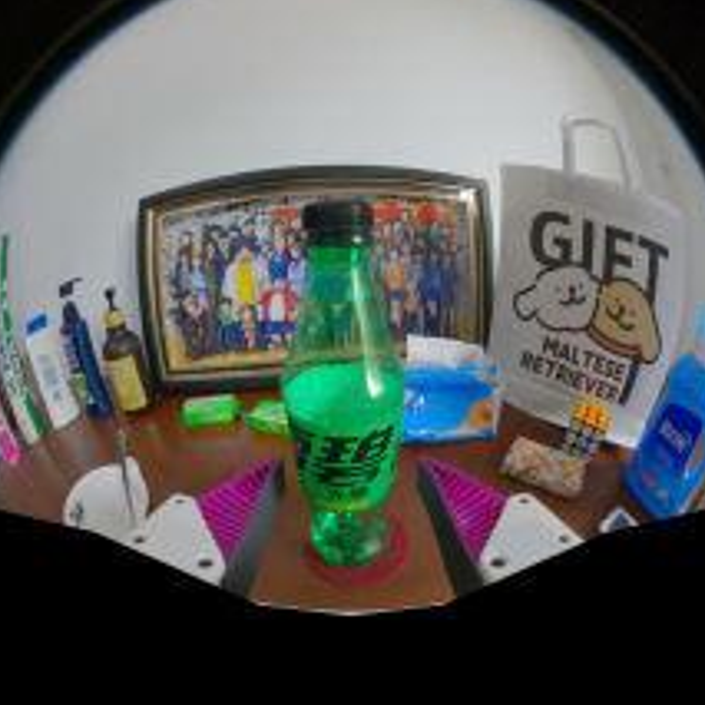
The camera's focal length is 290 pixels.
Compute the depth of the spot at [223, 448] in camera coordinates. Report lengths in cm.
The depth is 32.6 centimetres.
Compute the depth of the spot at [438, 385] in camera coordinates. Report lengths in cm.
The depth is 32.7 centimetres.
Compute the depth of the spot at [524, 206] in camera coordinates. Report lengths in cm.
The depth is 30.1 centimetres.
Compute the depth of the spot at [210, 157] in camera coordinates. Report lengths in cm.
The depth is 38.3 centimetres.
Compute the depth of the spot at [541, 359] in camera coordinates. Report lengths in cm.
The depth is 34.1 centimetres.
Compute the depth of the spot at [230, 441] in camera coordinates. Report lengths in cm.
The depth is 33.9 centimetres.
